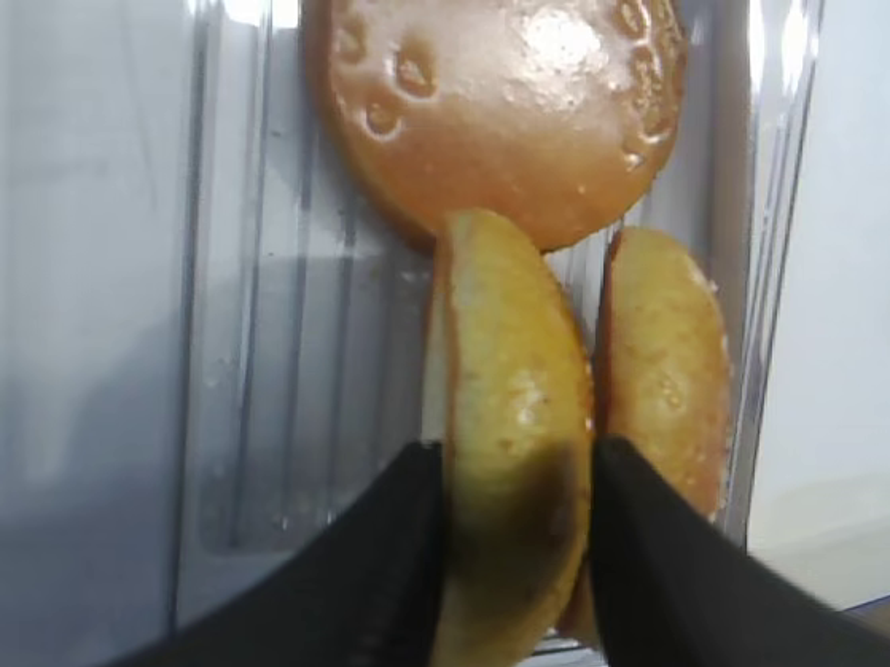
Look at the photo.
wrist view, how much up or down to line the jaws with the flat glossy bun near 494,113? 2.2 inches up.
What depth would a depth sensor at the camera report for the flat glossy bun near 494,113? 6.8 inches.
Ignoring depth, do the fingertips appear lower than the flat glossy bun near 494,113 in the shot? Yes.
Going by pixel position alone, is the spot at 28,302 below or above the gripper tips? Above.
